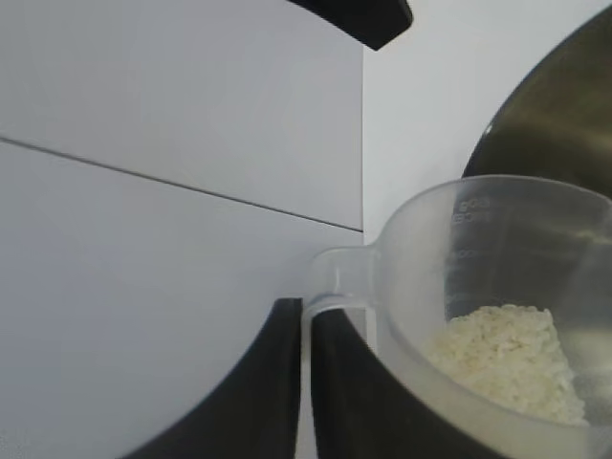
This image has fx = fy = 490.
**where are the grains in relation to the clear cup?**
the grains are in the clear cup.

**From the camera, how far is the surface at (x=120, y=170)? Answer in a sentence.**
The camera is 15.3 inches from the surface at (x=120, y=170).

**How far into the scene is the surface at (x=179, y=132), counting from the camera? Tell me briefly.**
Depth: 17.4 inches.

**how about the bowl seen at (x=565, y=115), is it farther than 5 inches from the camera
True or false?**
True

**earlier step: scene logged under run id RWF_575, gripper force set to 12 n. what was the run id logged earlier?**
the run id was RWF_575.

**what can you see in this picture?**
a clear plastic measuring cup with white rice-like grains in it is beside a dark round container on a pale surface, with dark gripper parts at the edges.

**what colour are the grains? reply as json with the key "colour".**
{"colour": "white"}

